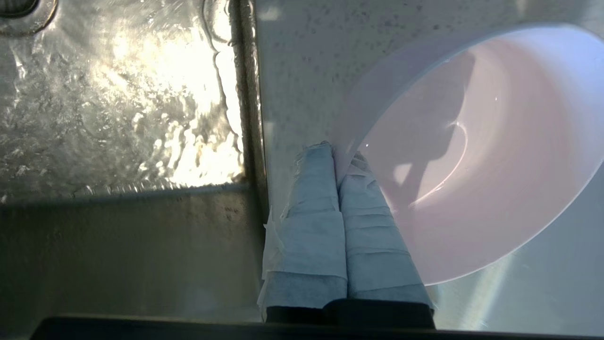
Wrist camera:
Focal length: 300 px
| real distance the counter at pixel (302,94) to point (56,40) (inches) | 14 |
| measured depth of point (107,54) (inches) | 14 |
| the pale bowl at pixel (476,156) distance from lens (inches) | 8 |
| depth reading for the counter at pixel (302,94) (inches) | 7 |
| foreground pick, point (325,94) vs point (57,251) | point (325,94) |
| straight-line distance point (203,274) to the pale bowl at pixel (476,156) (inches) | 11 |
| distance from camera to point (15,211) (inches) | 16 |
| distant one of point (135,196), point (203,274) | point (135,196) |
